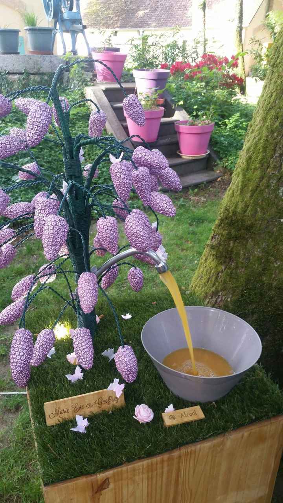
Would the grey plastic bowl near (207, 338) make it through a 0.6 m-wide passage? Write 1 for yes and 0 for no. 1
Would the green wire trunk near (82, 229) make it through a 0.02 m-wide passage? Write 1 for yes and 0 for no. 0
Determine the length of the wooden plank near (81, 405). 0.22 m
